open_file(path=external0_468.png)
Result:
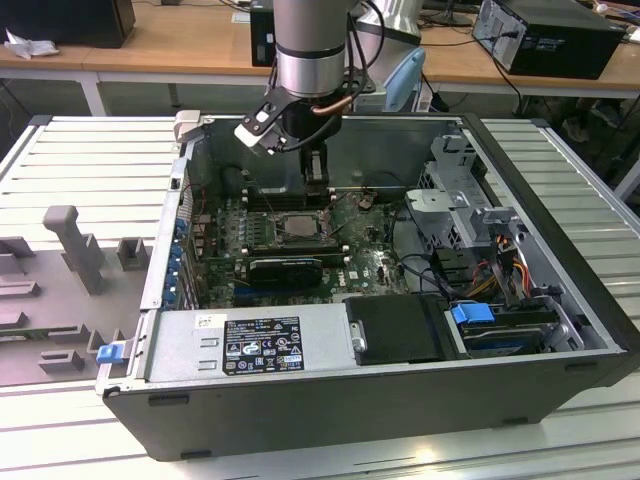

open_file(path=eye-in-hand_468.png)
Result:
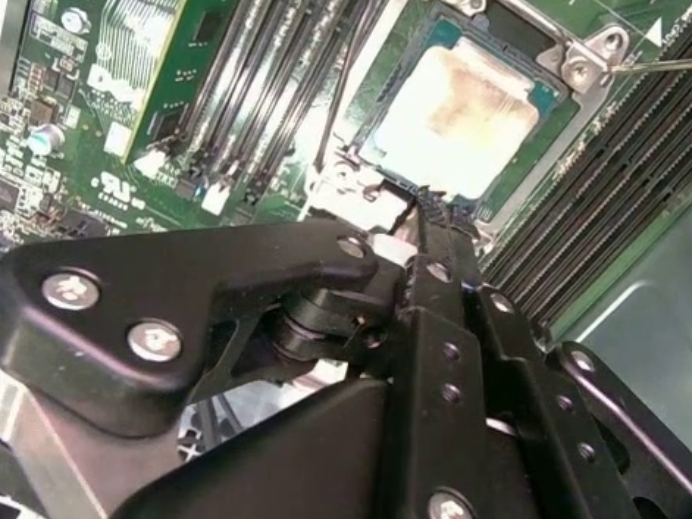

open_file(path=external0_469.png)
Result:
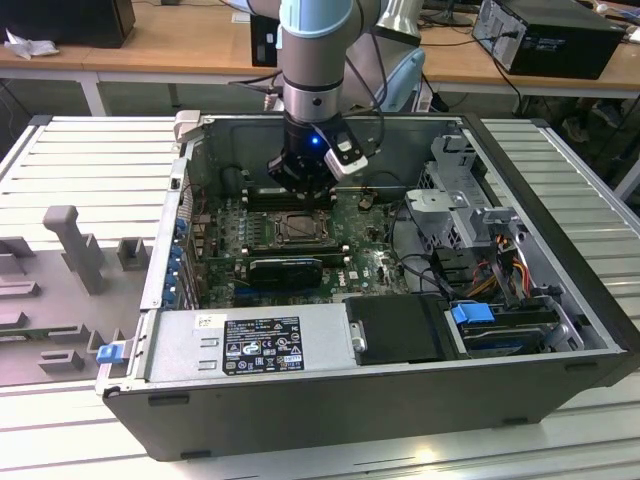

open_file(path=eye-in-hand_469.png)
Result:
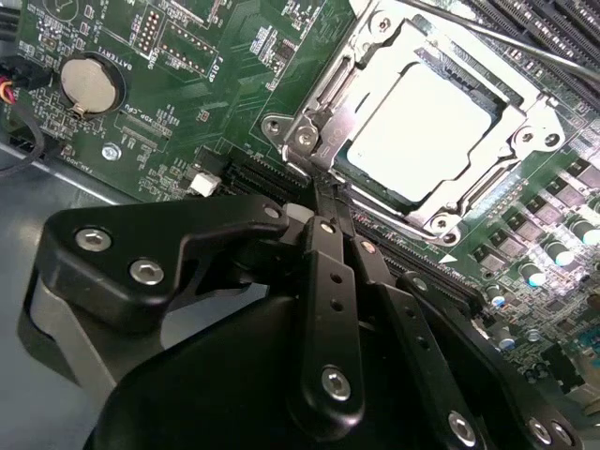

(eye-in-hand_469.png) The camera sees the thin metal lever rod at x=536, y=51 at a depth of 12.8 centimetres.
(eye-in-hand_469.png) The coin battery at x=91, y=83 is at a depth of 13.5 centimetres.
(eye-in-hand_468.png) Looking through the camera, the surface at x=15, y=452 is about 7.2 centimetres away.
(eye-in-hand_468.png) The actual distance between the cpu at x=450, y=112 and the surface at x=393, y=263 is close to 7.6 centimetres.
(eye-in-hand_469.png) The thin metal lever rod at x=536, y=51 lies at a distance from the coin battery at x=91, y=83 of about 15.9 centimetres.
